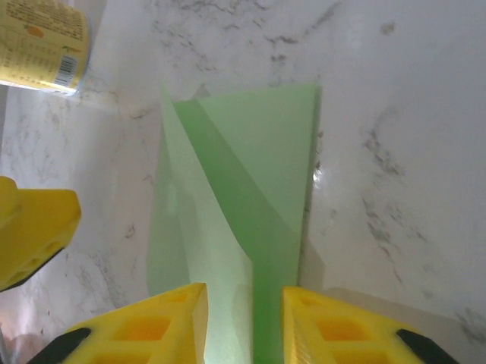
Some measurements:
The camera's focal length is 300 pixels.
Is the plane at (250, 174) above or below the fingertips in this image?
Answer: above
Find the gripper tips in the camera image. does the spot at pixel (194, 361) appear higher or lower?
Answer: lower
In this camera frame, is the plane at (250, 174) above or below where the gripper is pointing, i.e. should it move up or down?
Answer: up
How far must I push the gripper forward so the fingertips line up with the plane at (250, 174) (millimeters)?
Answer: roughly 40 mm
